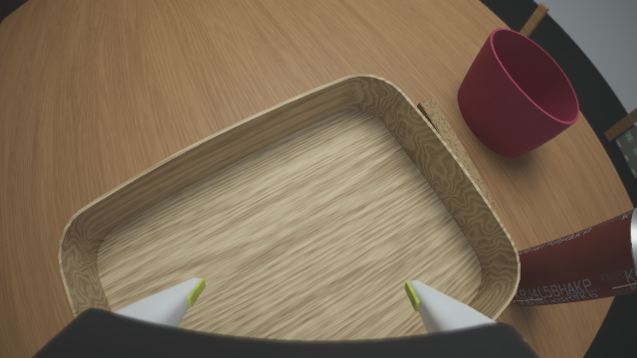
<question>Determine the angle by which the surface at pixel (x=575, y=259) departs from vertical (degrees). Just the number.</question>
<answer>0</answer>
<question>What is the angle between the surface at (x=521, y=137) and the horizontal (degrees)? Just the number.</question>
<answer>86</answer>
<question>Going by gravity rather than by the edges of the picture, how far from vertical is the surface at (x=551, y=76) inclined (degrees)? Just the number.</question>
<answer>1</answer>
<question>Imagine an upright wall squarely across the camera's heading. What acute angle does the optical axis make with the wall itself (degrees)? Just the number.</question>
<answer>24</answer>
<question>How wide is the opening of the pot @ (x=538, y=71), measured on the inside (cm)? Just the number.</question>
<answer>12</answer>
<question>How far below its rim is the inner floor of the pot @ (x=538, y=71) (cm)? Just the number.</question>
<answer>8</answer>
